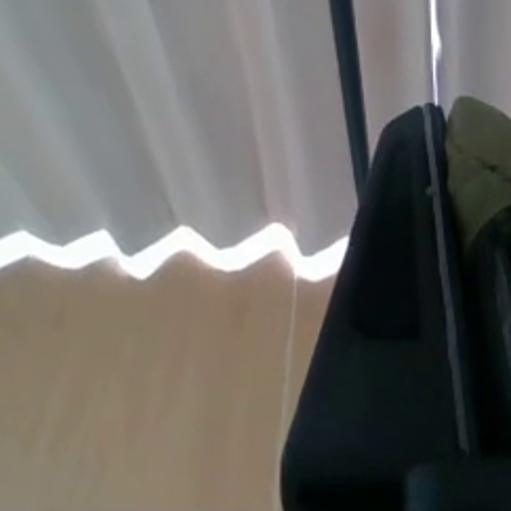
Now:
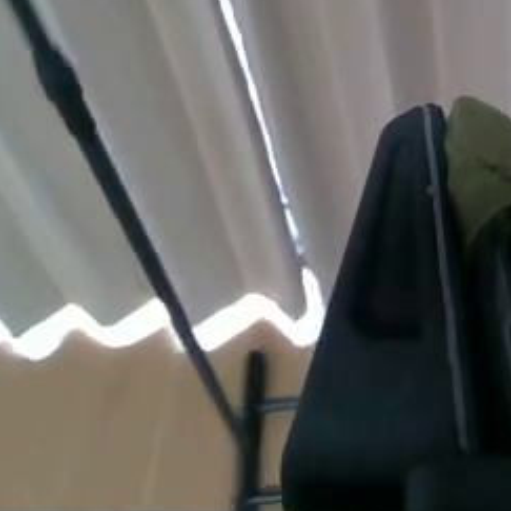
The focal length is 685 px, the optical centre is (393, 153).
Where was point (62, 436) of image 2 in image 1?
[182, 359]
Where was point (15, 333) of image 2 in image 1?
[127, 251]
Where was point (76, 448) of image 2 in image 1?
[199, 372]
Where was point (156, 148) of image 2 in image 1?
[317, 52]
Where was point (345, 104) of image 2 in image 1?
out of view
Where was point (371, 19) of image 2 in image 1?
out of view
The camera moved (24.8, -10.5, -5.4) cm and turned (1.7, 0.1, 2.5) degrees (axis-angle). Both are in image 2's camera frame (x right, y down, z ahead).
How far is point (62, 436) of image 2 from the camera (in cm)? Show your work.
Same point in image 1: (182, 359)
Lens distortion: too large to triangulate
Estimated depth ~ 121.7 cm
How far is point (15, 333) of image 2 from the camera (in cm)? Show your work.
Same point in image 1: (127, 251)
Lens distortion: small
Without the rotation = (127, 251) rotated by (-1.7, -0.1, -2.5) degrees = (129, 284)
Parallax in x = 129 - 15 = 114 px
Pixels from centre = 129 - 393 = -264 px
Depth = (focal length * move right - pixels from centre * move ahead) / parallax = (685 * 24.8 - (-264) * (-5.4)) / 114 = (16988 - 1425.6) / 114 = 15562.4 / 114 = 136.5 cm
